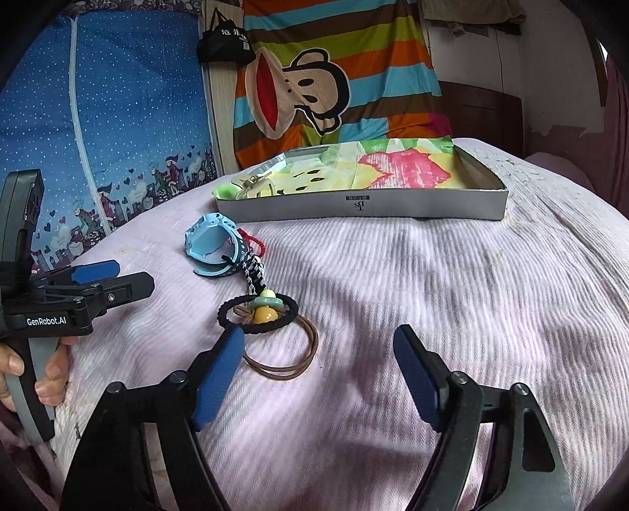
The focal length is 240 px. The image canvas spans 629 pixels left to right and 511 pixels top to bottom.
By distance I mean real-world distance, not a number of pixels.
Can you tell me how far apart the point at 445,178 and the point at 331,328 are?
288 mm

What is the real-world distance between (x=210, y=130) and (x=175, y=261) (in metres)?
1.274

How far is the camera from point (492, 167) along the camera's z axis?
31.2 centimetres

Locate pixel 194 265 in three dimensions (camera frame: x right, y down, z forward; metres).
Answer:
(-0.123, 0.000, 0.223)

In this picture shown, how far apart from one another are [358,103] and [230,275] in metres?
1.442

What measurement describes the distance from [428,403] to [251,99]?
5.411ft

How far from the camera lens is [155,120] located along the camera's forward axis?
2.420ft

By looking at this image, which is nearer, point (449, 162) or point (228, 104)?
point (449, 162)

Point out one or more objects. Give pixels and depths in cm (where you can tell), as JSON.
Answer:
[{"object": "blue wardrobe cover", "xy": [98, 130]}, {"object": "brown hair tie", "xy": [287, 354]}, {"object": "shallow grey box", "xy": [362, 204], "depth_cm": 23.4}, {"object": "red cord", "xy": [256, 242]}, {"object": "black-and-white braided chain", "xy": [254, 275]}, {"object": "light blue watch", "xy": [214, 244], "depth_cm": 23.3}]

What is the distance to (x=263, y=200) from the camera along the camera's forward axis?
257 mm

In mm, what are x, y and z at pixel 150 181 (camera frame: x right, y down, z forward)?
(-693, -351, 793)

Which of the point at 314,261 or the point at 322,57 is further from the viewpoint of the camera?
the point at 322,57

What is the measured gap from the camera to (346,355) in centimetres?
13.8

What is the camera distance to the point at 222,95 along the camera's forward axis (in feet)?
3.696

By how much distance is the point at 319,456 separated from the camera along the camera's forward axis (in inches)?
3.46

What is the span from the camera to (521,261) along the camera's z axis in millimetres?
138

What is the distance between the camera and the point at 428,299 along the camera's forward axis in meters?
0.146

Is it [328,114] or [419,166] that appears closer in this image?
[419,166]
